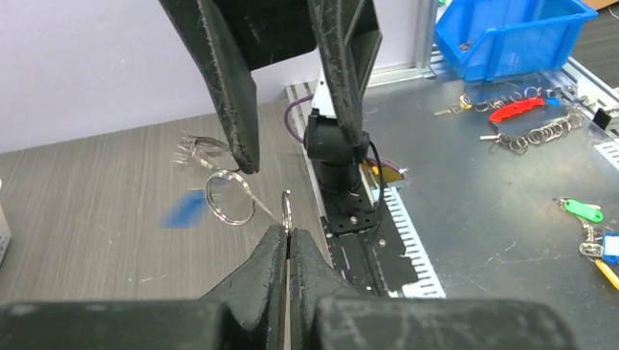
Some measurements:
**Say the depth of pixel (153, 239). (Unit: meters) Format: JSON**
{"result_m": 0.633}

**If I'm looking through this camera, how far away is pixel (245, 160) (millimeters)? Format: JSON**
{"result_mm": 161}

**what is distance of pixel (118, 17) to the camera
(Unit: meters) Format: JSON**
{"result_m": 0.726}

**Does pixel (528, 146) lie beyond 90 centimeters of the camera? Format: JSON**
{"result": false}

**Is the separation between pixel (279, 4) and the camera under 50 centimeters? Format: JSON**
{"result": true}

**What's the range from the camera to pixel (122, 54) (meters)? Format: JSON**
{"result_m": 0.771}

